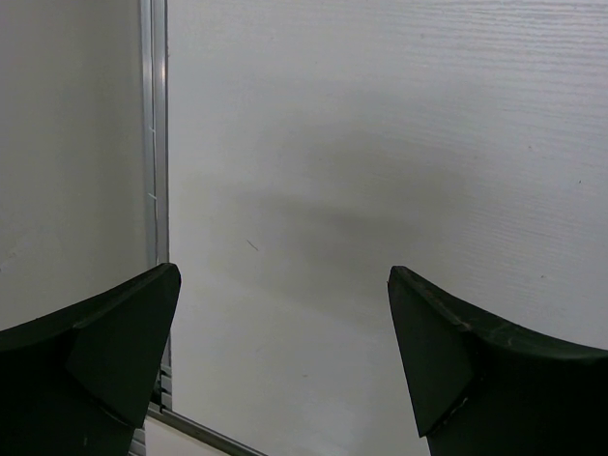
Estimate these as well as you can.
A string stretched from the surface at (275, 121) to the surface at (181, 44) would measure 9.8 cm.
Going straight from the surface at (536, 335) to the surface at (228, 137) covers 26.8 cm.
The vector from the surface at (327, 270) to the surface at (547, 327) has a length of 16.2 cm.
